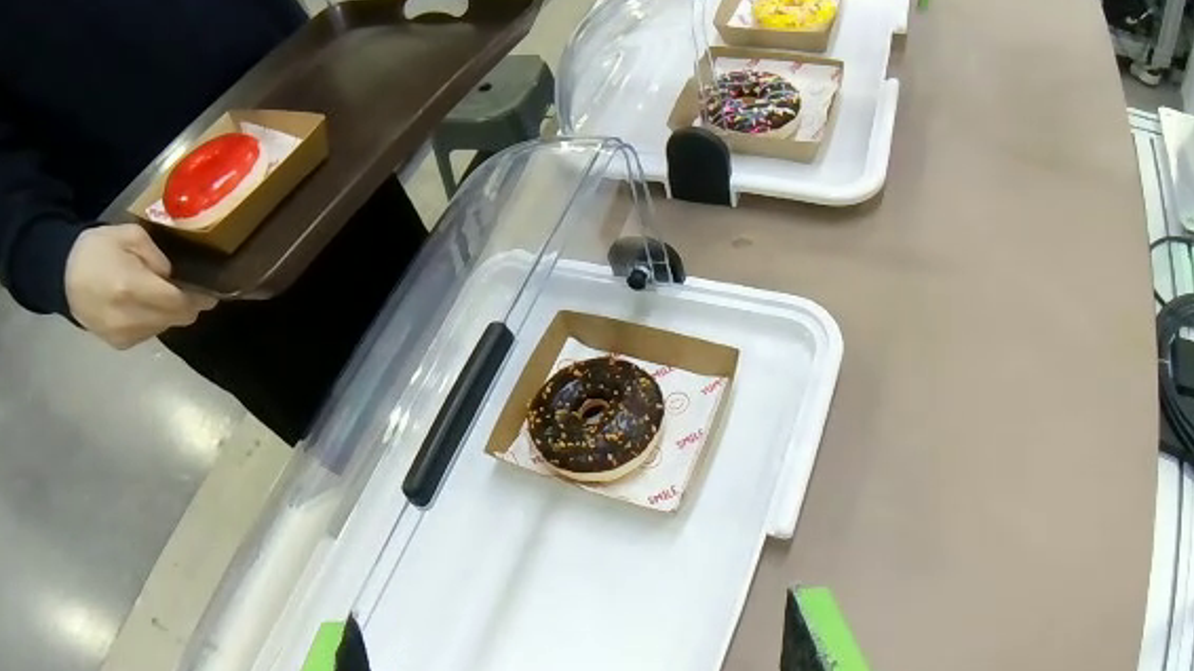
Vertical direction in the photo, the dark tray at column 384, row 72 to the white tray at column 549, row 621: down.
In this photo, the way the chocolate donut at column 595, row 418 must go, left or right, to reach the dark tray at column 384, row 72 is left.
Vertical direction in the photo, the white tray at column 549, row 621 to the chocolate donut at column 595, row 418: up.
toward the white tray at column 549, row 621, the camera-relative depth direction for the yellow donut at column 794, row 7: closer
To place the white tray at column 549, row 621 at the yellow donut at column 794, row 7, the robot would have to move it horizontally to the right in the image.
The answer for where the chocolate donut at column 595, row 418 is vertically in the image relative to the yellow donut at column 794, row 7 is down.
